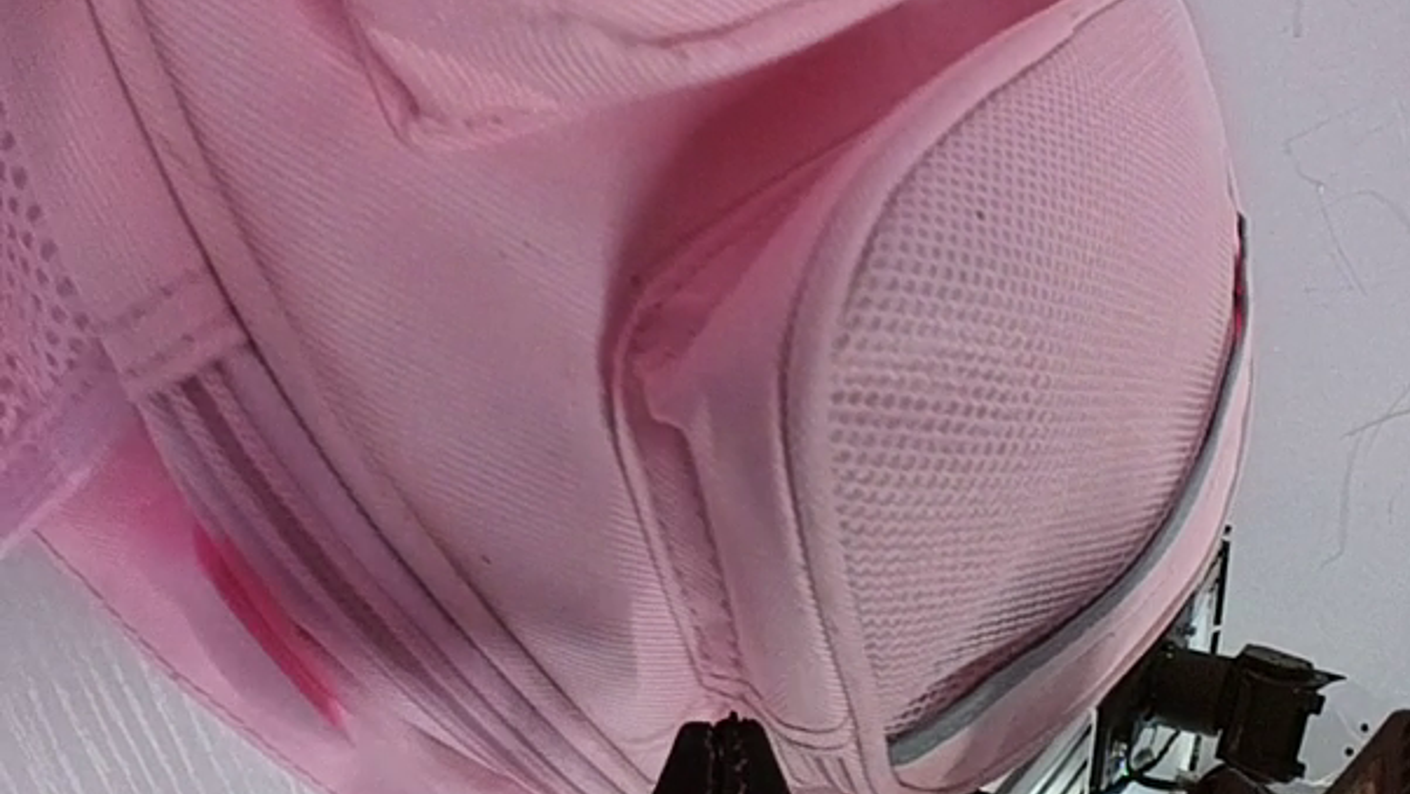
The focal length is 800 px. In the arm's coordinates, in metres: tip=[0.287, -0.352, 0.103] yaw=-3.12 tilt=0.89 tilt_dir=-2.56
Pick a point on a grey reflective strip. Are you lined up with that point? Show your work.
Grey reflective strip: pixel (966, 713)
Going straight down, the gripper lands at: (410, 570)
Offset right in the image: about 0.049 m
Offset up in the image: about -0.013 m
Image right, in the arm's axes = (cos(yaw), sin(yaw)) = (cos(-3.12), sin(-3.12)) = (-1.000, -0.022)
Image up, in the arm's axes = (-sin(yaw), cos(yaw)) = (0.022, -1.000)
Move = offset right * image right + offset up * image up = 0.049 * (-1.000, -0.022) + (-0.013) * (0.022, -1.000) = (-0.049, 0.012) m
Goal = tip + move = (0.287, -0.352) + (-0.049, 0.012) = (0.238, -0.340) m
Distance to move = sqrt((-0.049)^2 + 0.012^2) = 0.050 m
Lined up (within 0.02 m)? 0.050 >= 0.02, so no
